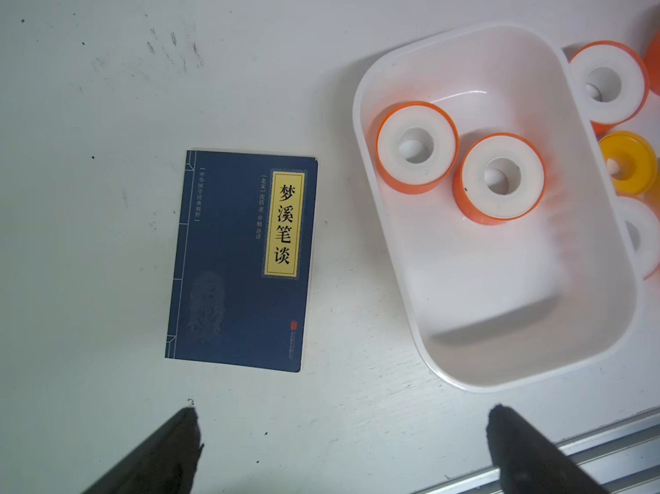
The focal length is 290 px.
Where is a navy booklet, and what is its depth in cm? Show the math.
Location: (242, 262)
Endpoints: (232, 364), (253, 154)
Size in pixels = sqrt((253 - 232)^2 + (364 - 154)^2) = 211 px
True size: about 18.3 cm
Depth = focal length * true size / size in pixels = 290 * 18.3 / 211 = 25.2 cm
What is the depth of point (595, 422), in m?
0.258
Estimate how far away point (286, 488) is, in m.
0.264
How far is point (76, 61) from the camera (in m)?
0.302
